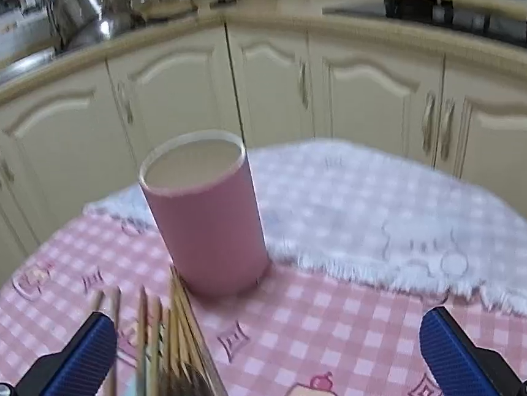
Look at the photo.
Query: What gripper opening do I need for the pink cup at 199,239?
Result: 75 mm
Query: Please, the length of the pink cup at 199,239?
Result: 134 mm
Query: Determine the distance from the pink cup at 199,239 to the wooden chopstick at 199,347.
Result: 78 mm
